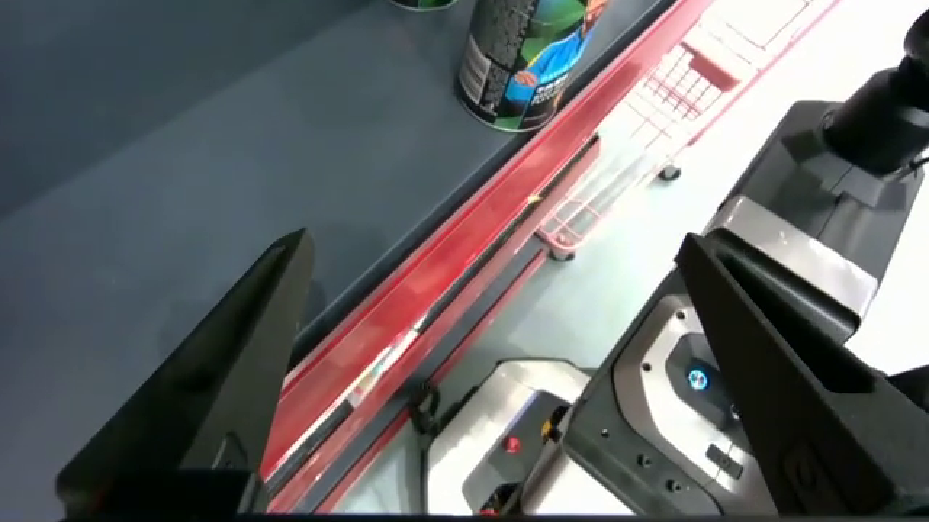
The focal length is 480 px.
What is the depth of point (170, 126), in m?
0.251
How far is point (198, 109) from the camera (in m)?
0.258
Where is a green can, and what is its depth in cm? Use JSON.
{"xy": [530, 34], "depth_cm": 23.5}
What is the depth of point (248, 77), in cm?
27.3
